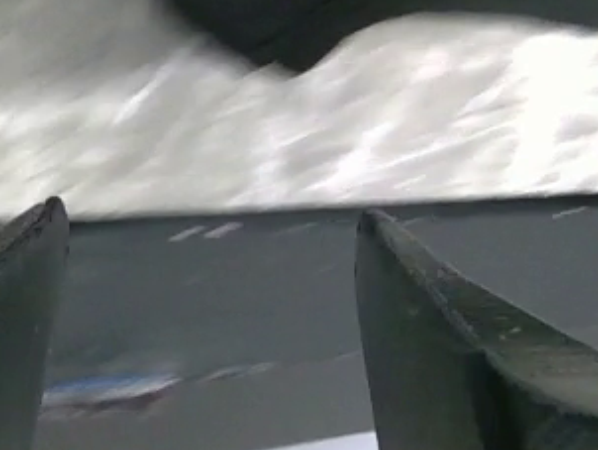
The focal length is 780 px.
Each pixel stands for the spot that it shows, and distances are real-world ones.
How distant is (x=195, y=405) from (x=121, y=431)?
27mm

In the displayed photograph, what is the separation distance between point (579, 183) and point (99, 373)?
0.572 feet

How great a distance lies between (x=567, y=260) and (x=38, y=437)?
0.658ft

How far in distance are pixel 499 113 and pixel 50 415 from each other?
17.2cm

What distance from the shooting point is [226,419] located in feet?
0.963

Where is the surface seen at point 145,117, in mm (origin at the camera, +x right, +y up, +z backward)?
(-39, 27, -194)

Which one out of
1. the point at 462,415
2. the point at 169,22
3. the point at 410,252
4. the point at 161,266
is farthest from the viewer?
the point at 161,266

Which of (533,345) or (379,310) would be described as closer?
(533,345)

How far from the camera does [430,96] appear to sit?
0.224 metres

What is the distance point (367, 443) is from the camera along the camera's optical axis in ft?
1.135

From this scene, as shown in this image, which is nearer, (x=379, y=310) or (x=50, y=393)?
(x=379, y=310)

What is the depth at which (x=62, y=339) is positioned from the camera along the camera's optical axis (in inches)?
9.22

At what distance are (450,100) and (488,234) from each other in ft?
0.214

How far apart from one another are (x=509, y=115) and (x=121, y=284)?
0.128 meters

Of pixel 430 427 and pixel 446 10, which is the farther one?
pixel 446 10

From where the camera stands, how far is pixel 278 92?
8.00 inches

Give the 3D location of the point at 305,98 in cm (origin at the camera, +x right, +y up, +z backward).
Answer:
(0.2, 3.4, -20.8)

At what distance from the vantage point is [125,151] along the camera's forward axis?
0.654ft

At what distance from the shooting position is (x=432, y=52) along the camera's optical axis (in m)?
0.213

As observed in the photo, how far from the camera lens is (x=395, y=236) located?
5.01 inches

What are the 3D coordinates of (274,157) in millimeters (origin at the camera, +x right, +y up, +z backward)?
(-7, 19, -219)

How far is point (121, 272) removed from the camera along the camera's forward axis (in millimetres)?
226

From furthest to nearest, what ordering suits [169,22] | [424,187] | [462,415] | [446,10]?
[424,187] → [446,10] → [169,22] → [462,415]
